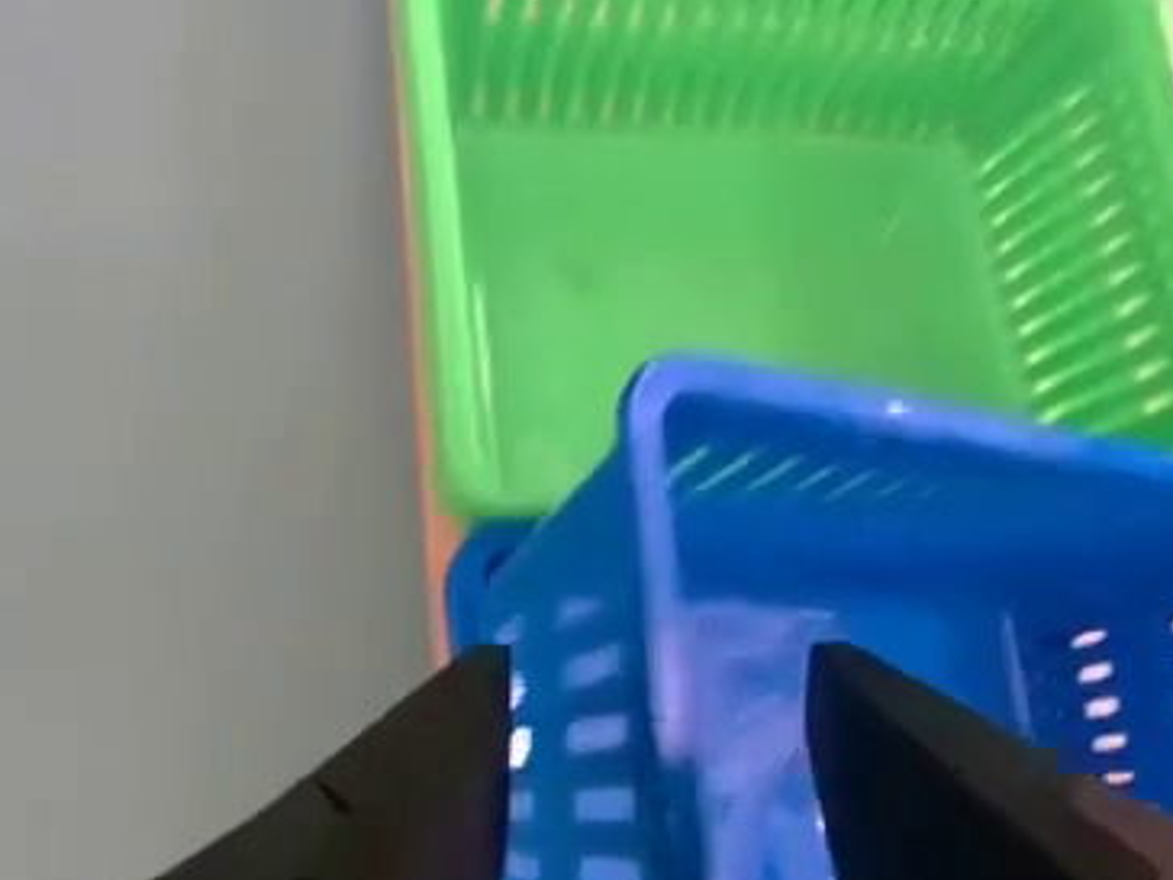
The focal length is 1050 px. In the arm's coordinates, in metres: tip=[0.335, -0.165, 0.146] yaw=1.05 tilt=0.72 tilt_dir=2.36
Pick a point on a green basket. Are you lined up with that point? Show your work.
Green basket: at (826, 159)
Where the gripper would land, going straight down: (683, 707)
Error right in the image ~ 0.089 m
Error up in the image ~ 0.181 m
Image right, in the arm's axes = (cos(yaw), sin(yaw)) = (cos(1.05), sin(1.05)) = (0.498, 0.867)
Image up, in the arm's axes = (-sin(yaw), cos(yaw)) = (-0.867, 0.498)
Move = error right * image right + error up * image up = 0.089 * (0.498, 0.867) + 0.181 * (-0.867, 0.498) = (-0.113, 0.167) m
Goal = tip + move = (0.335, -0.165) + (-0.113, 0.167) = (0.222, 0.002) m
Distance to move = sqrt((-0.113)**2 + 0.167**2) = 0.202 m
Lined up (within 0.02 m)? 0.202 >= 0.02, so no
